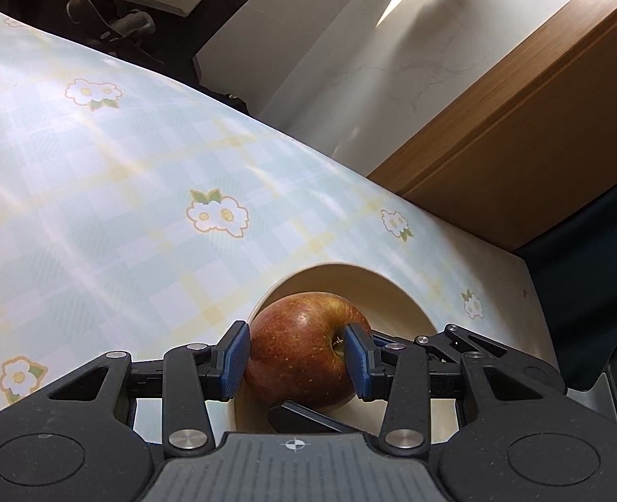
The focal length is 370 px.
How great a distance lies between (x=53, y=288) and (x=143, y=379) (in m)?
0.103

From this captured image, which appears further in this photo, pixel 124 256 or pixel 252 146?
pixel 252 146

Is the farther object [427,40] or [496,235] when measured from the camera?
[496,235]

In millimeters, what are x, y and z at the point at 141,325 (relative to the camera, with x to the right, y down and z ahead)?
(-85, 38, 172)

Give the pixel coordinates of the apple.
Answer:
(303,345)

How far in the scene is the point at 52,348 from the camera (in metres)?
0.137

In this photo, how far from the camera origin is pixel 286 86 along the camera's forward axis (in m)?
0.916

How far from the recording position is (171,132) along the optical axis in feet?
0.815

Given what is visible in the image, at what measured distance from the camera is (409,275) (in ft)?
1.111

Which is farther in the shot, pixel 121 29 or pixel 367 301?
pixel 121 29

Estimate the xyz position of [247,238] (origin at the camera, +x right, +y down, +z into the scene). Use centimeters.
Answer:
(-4.1, -0.8, 24.3)

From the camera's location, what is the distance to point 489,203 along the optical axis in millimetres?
471

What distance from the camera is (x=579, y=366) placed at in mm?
519

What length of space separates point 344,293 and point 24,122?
245mm

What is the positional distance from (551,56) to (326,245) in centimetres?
31.4

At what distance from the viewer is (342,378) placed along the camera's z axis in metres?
0.150

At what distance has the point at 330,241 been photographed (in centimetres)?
29.3

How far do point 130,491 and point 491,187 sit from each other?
0.496 metres
